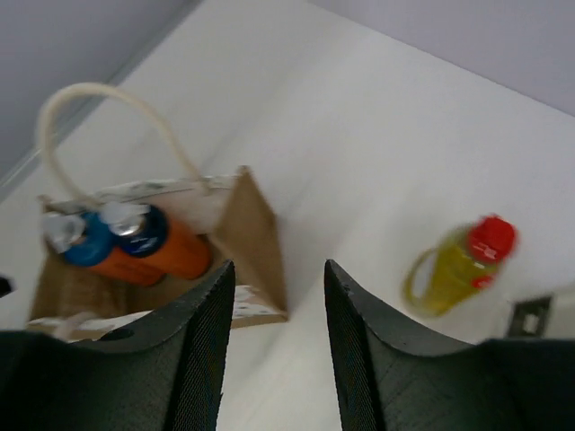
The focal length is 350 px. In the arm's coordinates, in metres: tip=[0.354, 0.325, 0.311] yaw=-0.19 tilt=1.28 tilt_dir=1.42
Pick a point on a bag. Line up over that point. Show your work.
Bag: pixel (86, 291)
Going straight down, the gripper lands at: (311, 331)
Offset right in the picture ≈ -0.233 m
Offset up in the picture ≈ 0.033 m
Picture right, in the arm's axes = (cos(yaw), sin(yaw)) = (cos(-0.19), sin(-0.19)) = (0.982, -0.189)
Picture up, in the arm's axes = (-sin(yaw), cos(yaw)) = (0.189, 0.982)
Move = offset right × picture right + offset up × picture up = -0.233 × (0.982, -0.189) + 0.033 × (0.189, 0.982) = (-0.223, 0.076) m
New position = tip + move = (0.354, 0.325) + (-0.223, 0.076) = (0.131, 0.401) m
Length of the move = √((-0.223)² + 0.076²) = 0.236 m
Already lined up (within 0.02 m)? 0.236 ≥ 0.02, so no
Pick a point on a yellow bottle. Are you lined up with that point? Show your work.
Yellow bottle: pixel (454, 271)
Going straight down, the gripper lands at: (311, 331)
Offset right in the picture ≈ 0.118 m
Offset up in the picture ≈ 0.028 m
Picture right, in the arm's axes = (cos(yaw), sin(yaw)) = (cos(-0.19), sin(-0.19)) = (0.982, -0.189)
Picture up, in the arm's axes = (-sin(yaw), cos(yaw)) = (0.189, 0.982)
Move = offset right × picture right + offset up × picture up = 0.118 × (0.982, -0.189) + 0.028 × (0.189, 0.982) = (0.121, 0.005) m
New position = tip + move = (0.354, 0.325) + (0.121, 0.005) = (0.475, 0.330) m
Length of the move = √(0.121² + 0.005²) = 0.121 m
Lined up (within 0.02 m)? 0.121 ≥ 0.02, so no
